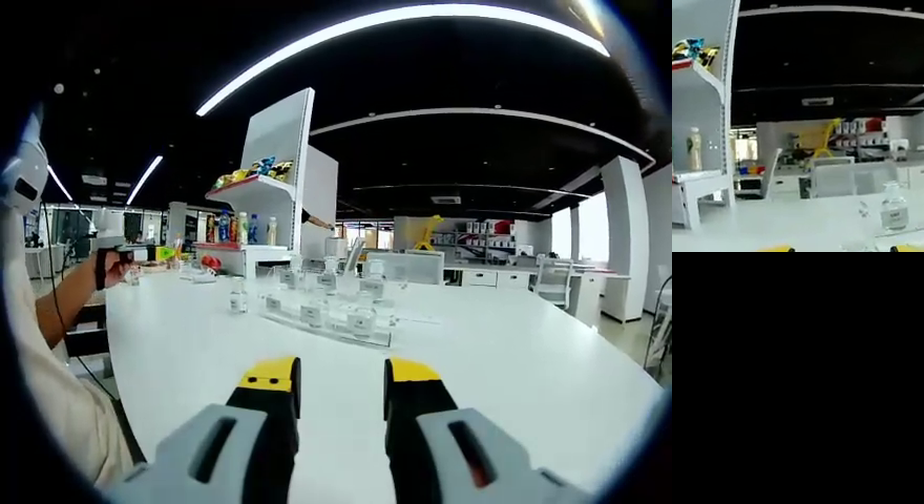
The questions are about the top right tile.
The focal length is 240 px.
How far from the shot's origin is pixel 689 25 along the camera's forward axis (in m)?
1.086

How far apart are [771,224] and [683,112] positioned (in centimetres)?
63.2

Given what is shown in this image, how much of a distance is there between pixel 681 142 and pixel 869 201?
2.838 feet

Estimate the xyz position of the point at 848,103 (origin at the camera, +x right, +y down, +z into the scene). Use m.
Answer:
(1.209, -0.546, 5.626)

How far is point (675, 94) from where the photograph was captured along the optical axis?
3.049ft

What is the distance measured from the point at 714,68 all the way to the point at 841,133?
5102 millimetres

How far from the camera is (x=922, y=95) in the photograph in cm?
503.8

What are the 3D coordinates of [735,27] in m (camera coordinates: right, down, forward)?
(-0.332, -0.492, 1.102)

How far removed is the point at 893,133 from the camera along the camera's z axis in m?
5.269

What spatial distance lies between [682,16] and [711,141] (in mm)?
730

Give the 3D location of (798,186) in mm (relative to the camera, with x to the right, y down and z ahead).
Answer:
(-10, 622, 2404)

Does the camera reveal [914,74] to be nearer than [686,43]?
No

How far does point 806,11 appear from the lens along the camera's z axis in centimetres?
278.7

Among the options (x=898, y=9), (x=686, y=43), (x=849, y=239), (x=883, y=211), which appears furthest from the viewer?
(x=898, y=9)

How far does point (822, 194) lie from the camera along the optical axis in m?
1.148

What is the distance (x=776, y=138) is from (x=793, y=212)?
4919mm

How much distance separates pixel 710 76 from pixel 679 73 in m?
0.141

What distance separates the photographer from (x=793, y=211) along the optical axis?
0.880 metres

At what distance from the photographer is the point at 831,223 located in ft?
2.216

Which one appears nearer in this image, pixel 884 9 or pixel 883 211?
pixel 883 211

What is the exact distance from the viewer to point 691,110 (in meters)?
0.987

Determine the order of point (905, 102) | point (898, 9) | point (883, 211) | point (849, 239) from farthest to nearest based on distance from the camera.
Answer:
1. point (905, 102)
2. point (898, 9)
3. point (849, 239)
4. point (883, 211)

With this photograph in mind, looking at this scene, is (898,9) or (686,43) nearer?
(686,43)
